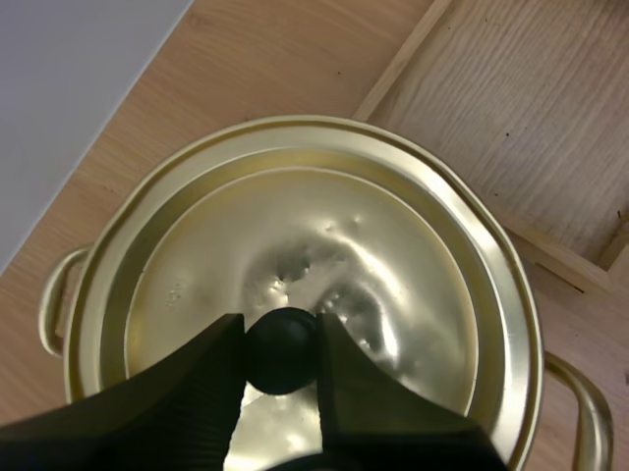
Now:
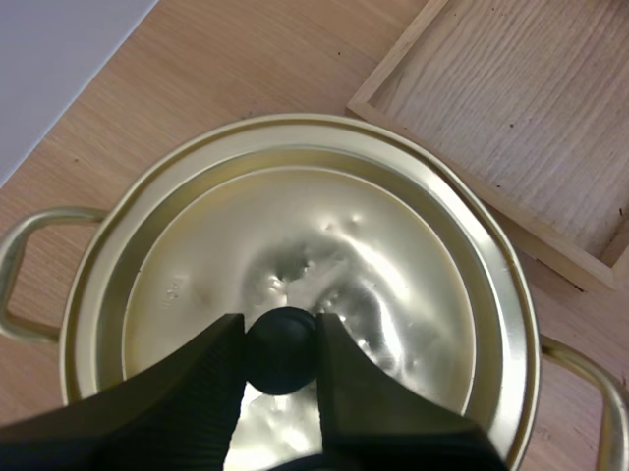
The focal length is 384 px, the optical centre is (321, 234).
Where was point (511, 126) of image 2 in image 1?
[507, 135]
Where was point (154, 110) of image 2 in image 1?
[171, 137]
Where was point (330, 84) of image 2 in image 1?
[332, 103]
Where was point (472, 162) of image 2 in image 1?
[469, 172]
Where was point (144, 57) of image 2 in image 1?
[160, 88]
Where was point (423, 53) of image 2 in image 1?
[418, 68]
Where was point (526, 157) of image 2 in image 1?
[522, 164]
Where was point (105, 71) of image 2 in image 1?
[126, 104]
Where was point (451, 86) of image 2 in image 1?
[447, 99]
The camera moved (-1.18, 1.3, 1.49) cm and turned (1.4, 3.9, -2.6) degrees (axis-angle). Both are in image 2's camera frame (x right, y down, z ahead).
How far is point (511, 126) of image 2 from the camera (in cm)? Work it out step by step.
Same point in image 1: (507, 135)
Lens distortion: small
Corrected for the turn = (507, 135) rotated by (-1.4, -3.9, 2.6) degrees = (479, 155)
Shift in x = 479 − 511 = -32 px
Pixels from centre = 479 − 321 = 158 px
Depth = (focal length × move right − pixels from centre × move ahead) / shift = (384 × (-1.18) − 158 × 1.49) / (-32) = (-453.12 − 235.42) / (-32) = -688.54 / (-32) = 21.5 cm
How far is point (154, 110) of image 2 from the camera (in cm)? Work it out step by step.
Same point in image 1: (171, 137)
Lens distortion: small
Corrected for the turn = (171, 137) rotated by (-1.4, -3.9, 2.6) degrees = (146, 137)
Shift in y = 137 − 110 = 27 px
Pixels from centre = 137 − 234 = -97 px
Depth = (focal length × move down − pixels from centre × move ahead) / shift = (384 × 1.3 − (-97) × 1.49) / 27 = (499.2 − (-144.53)) / 27 = 643.73 / 27 = 23.8 cm
